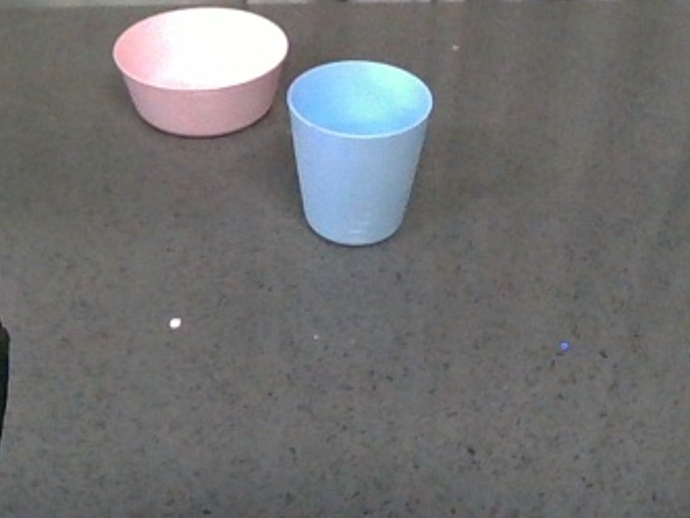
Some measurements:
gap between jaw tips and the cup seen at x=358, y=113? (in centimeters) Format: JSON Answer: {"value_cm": 38.8}
